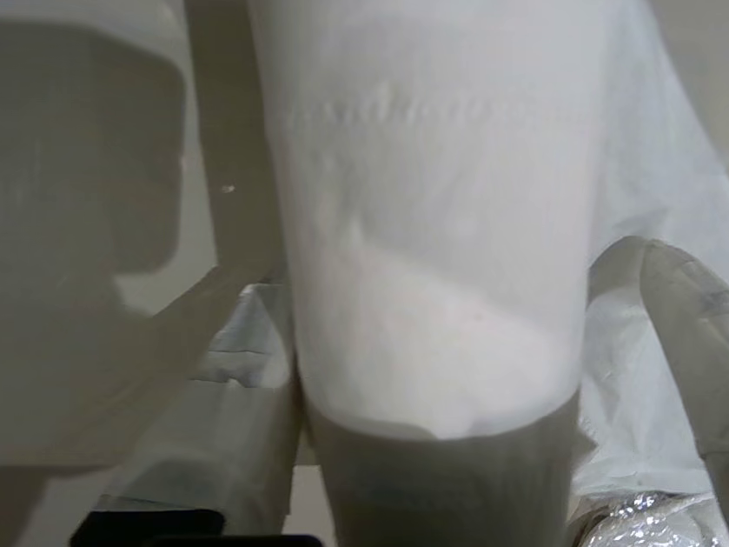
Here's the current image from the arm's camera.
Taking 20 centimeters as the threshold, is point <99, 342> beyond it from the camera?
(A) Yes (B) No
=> (A)
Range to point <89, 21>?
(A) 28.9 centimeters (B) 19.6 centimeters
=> (A)
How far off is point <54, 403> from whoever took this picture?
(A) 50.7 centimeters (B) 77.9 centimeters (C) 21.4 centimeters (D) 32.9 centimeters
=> (D)
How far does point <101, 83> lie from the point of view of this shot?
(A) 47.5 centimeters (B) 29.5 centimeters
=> (B)
